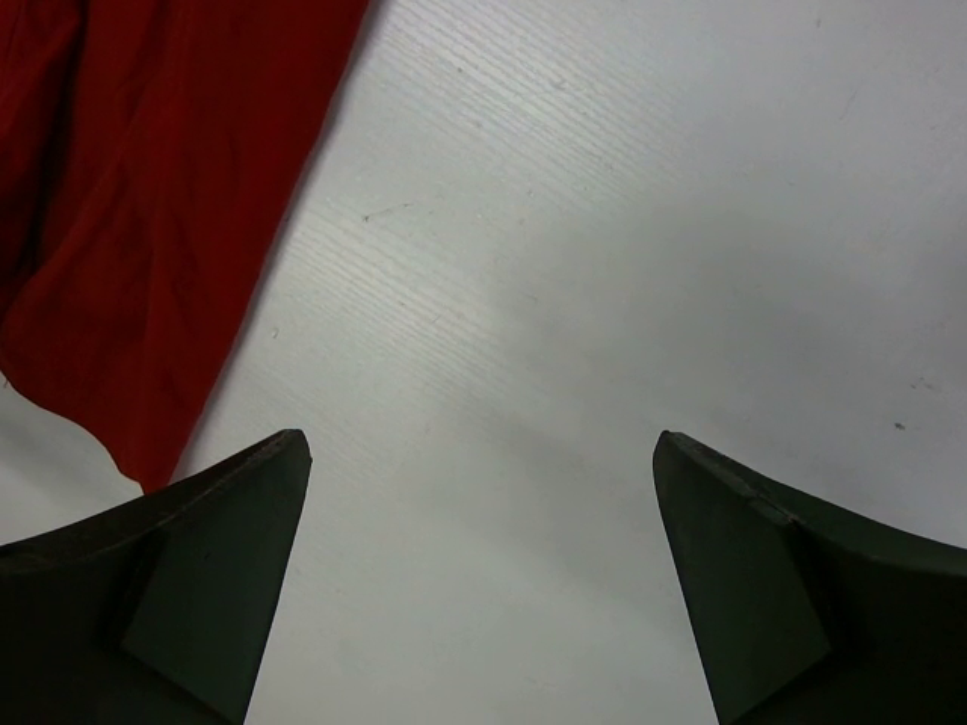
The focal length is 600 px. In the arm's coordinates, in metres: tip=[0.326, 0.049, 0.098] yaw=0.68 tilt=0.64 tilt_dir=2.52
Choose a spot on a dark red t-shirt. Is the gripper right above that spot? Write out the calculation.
Dark red t-shirt: pixel (138, 198)
Spot straight below the gripper: (528, 354)
Offset right in the image ≈ -0.169 m
Offset up in the image ≈ 0.065 m
Image right, in the arm's axes = (cos(yaw), sin(yaw)) = (cos(0.68), sin(0.68)) = (0.778, 0.629)
Image up, in the arm's axes = (-sin(yaw), cos(yaw)) = (-0.629, 0.778)
Move = offset right × image right + offset up × image up = -0.169 × (0.778, 0.629) + 0.065 × (-0.629, 0.778) = (-0.172, -0.056) m
Goal = tip + move = (0.326, 0.049) + (-0.172, -0.056) = (0.154, -0.007) m
Distance to move = √((-0.172)² + (-0.056)²) = 0.181 m
Lined up (within 0.02 m)? 0.181 ≥ 0.02, so no
